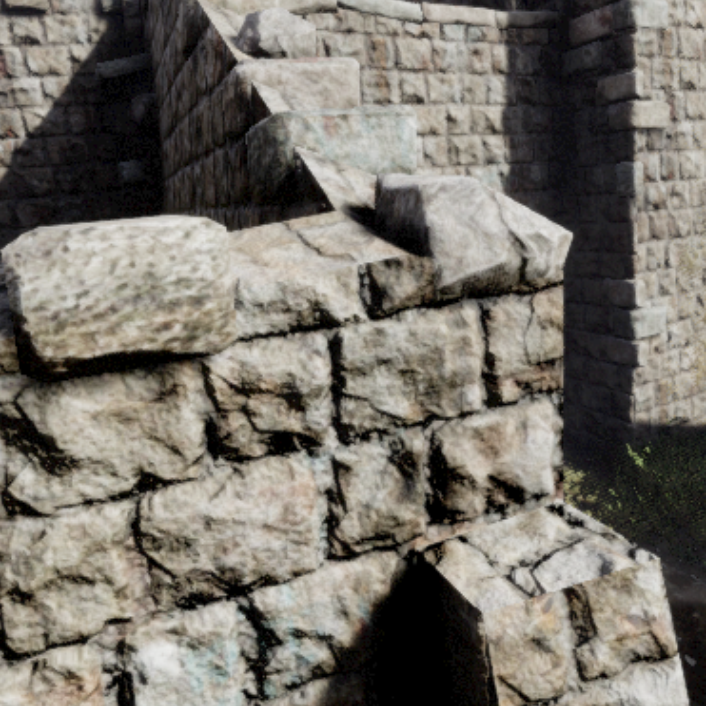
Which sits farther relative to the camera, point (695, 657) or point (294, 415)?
point (695, 657)

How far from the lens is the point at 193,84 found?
5.59m

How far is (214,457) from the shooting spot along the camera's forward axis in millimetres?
2174

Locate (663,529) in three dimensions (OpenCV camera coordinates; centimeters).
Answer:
(386, 217, 775)

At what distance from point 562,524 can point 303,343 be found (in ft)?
4.57

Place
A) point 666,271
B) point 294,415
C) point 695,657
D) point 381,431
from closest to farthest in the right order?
point 294,415
point 381,431
point 695,657
point 666,271

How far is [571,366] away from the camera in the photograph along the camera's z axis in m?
9.85

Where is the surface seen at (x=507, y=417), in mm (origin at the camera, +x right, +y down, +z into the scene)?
(659, 268, 2629)

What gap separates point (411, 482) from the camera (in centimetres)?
250

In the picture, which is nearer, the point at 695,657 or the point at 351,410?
the point at 351,410

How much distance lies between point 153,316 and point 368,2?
691cm

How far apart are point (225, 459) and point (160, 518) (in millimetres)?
290

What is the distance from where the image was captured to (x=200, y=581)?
2250 millimetres

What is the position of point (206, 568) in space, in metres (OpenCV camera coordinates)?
(-0.53, 0.76, 2.25)

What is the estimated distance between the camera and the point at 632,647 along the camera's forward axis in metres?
2.33

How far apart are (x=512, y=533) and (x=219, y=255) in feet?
5.50

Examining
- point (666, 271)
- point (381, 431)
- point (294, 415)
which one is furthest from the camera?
point (666, 271)

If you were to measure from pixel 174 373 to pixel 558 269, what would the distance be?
5.34ft

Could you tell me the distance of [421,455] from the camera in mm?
2496

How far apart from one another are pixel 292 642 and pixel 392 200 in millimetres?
1820

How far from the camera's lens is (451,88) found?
318 inches

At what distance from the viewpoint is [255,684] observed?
7.93 ft
